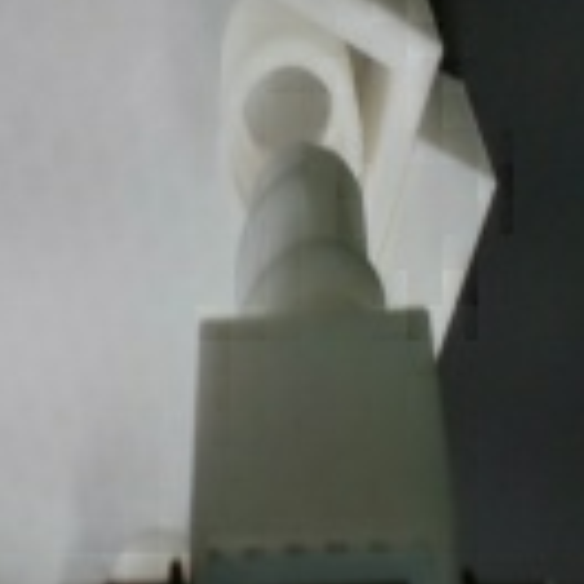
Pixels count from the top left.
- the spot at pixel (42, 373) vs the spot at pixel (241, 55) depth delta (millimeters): 53
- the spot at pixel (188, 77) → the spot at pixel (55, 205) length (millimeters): 43
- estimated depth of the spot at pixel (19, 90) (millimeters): 178
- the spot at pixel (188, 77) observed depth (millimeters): 179
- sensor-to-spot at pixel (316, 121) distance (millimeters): 165
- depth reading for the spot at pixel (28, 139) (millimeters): 182
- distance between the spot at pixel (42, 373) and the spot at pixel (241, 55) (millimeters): 93
